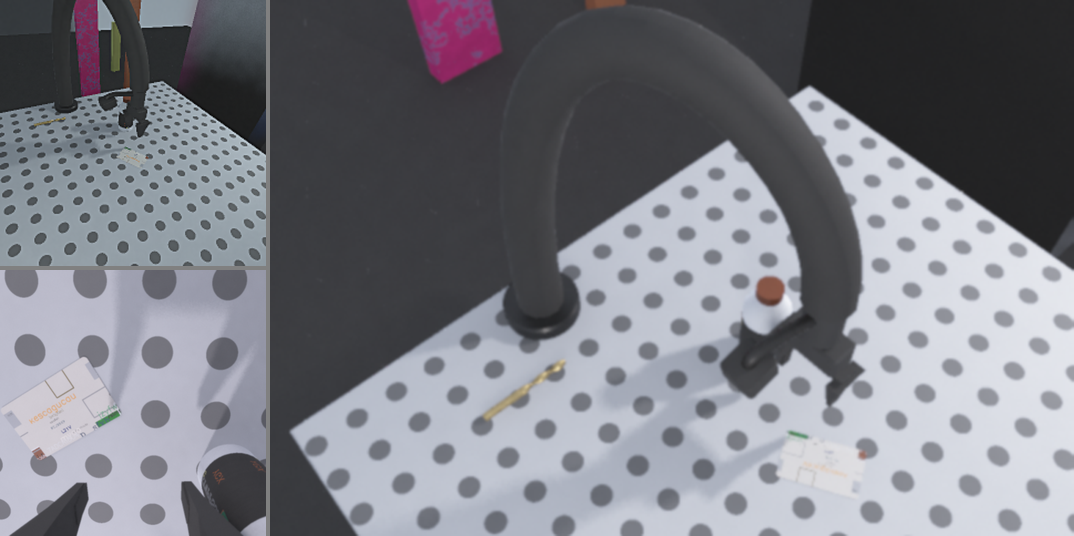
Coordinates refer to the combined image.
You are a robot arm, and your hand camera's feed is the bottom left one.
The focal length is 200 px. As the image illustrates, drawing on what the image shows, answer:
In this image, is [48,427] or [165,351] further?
[48,427]

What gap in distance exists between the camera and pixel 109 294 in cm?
14.1

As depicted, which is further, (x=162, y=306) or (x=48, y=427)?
(x=48, y=427)

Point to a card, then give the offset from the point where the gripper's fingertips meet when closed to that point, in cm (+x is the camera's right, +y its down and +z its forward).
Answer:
(61, 409), offset (-5.9, -5.1, 3.7)

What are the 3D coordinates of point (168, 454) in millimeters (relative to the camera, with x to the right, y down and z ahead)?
(31, 44, 166)

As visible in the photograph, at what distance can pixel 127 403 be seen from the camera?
6.26 inches

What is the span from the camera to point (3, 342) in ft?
0.516

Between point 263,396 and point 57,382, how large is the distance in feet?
0.535

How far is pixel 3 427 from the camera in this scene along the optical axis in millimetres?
175

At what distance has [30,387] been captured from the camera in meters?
0.164

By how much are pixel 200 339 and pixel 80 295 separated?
0.093 meters

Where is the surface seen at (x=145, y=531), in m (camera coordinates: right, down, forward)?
(0.012, 0.123, 0.187)

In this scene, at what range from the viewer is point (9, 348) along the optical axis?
15.8cm

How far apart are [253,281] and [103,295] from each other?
105mm

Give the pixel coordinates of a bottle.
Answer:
[253, 495]

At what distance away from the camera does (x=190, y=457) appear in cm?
16.5

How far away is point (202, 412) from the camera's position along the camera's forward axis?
0.155m

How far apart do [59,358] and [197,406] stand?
4.50 inches
